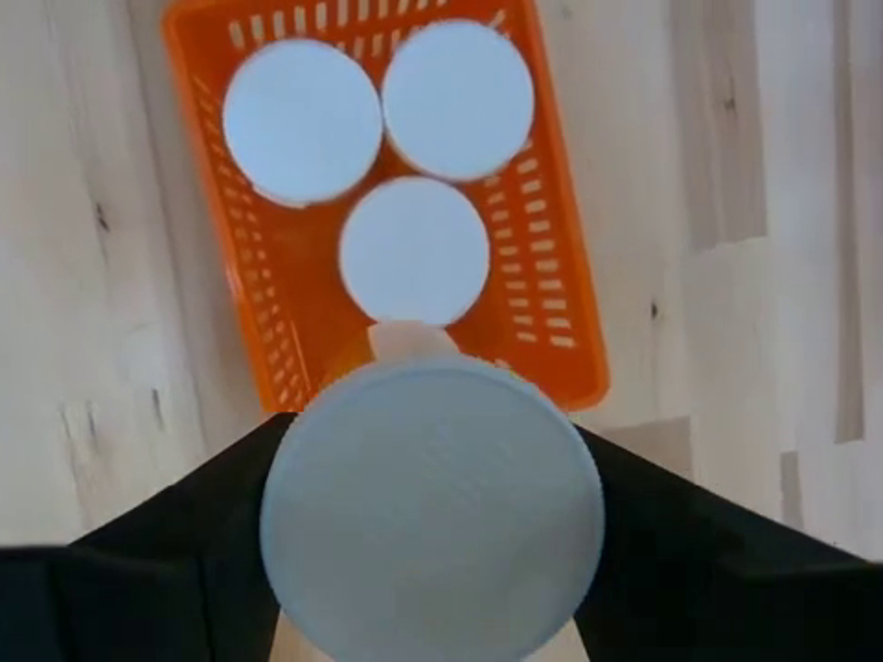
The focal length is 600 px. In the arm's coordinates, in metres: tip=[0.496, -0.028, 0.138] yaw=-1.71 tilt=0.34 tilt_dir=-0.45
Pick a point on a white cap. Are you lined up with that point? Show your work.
White cap: pixel (431, 512)
Going straight down, the gripper lands at: (422, 441)
Gap right in the image ≈ -0.005 m
Gap up in the image ≈ -0.003 m
Image right, in the arm's axes = (cos(yaw), sin(yaw)) = (cos(-1.71), sin(-1.71)) = (-0.139, -0.990)
Image up, in the arm's axes = (-sin(yaw), cos(yaw)) = (0.990, -0.139)
Move = gap right × image right + gap up × image up = -0.005 × (-0.139, -0.990) + (-0.003) × (0.990, -0.139) = (-0.002, 0.005) m
New position = tip + move = (0.496, -0.028) + (-0.002, 0.005) = (0.494, -0.023) m
Distance to move = √((-0.002)² + 0.005²) = 0.005 m
Lined up (within 0.02 m)? 0.005 < 0.02, so yes
